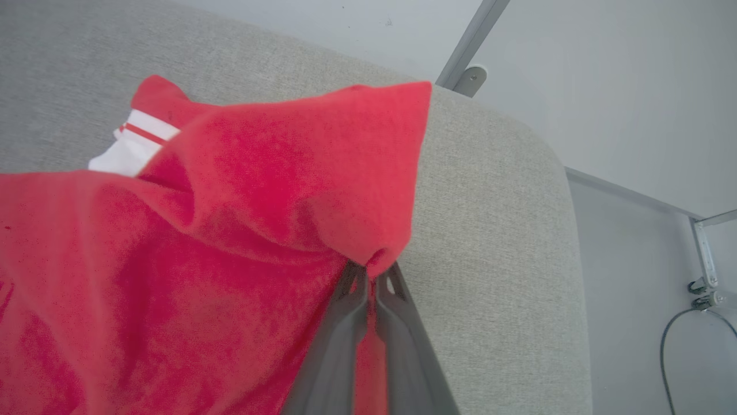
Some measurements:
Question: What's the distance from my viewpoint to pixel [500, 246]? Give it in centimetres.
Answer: I'd estimate 25.3 centimetres.

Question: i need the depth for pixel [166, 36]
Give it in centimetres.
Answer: Somewhere near 23.8 centimetres.

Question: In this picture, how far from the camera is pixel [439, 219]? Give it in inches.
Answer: 9.7 inches from the camera.

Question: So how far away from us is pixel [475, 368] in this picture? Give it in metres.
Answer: 0.190 metres.

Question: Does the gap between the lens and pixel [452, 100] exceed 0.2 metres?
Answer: yes

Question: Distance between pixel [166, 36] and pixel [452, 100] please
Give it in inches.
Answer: About 11.1 inches, straight-line.

